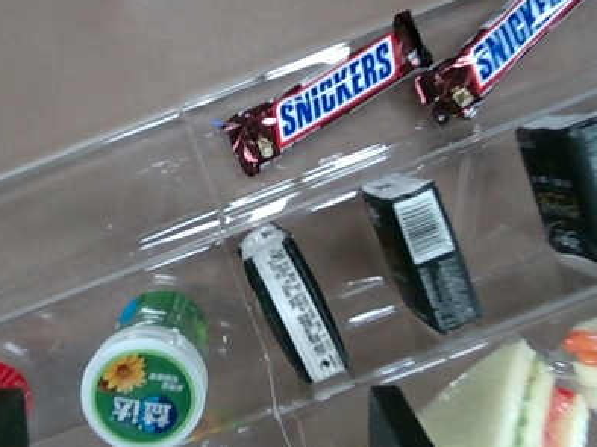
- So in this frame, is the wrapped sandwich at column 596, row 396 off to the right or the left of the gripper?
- right
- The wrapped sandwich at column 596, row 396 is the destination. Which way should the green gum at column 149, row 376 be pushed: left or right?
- right
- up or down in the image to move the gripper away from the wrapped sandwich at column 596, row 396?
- up
